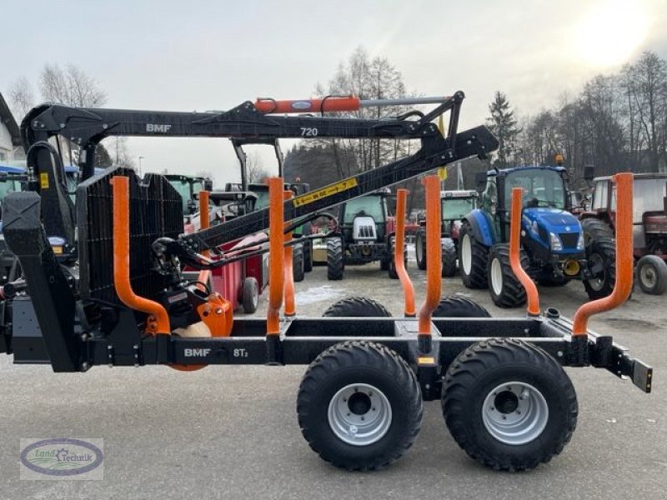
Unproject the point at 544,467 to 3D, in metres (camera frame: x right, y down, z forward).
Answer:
(1.36, 1.40, 3.39)

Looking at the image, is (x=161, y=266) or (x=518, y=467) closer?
(x=518, y=467)

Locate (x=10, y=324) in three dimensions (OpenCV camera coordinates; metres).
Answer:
(-2.26, 0.52, 3.69)

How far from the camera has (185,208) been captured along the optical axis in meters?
12.4

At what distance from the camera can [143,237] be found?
13.5 feet

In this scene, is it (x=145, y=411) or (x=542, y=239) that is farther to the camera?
(x=542, y=239)

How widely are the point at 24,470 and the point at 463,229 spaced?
9.30m

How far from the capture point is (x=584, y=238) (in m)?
9.88

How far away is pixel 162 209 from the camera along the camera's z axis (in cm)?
447

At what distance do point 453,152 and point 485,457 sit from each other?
2.25 meters

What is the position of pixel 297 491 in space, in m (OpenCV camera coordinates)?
(-0.22, 1.44, 3.16)

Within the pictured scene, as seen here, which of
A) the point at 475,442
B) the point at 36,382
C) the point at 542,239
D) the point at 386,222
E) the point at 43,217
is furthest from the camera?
the point at 386,222

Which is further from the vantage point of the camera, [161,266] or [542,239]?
[542,239]

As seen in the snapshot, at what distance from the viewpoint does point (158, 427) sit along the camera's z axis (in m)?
4.08

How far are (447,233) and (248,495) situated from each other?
12.9 metres

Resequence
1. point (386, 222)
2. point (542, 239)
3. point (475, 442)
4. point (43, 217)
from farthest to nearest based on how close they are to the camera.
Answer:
point (386, 222) → point (542, 239) → point (43, 217) → point (475, 442)

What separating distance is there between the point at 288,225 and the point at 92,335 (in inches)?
65.5

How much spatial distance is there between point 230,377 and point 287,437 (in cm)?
156

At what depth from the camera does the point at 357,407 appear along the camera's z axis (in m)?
3.42

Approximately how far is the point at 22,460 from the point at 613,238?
935 centimetres

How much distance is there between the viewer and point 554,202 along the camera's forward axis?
9641mm

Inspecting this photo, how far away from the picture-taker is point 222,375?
530cm

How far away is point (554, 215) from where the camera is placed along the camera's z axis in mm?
8906
